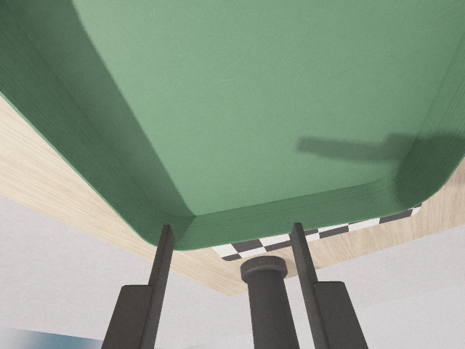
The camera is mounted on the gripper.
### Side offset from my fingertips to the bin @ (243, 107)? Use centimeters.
1.1 cm right.

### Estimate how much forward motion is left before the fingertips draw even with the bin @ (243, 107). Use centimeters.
Roughly 10.8 cm.

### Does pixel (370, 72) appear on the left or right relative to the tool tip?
Right.

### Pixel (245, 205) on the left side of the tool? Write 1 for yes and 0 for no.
0

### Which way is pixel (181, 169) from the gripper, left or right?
Left.

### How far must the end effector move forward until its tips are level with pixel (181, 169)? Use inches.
Roughly 4.0 in.

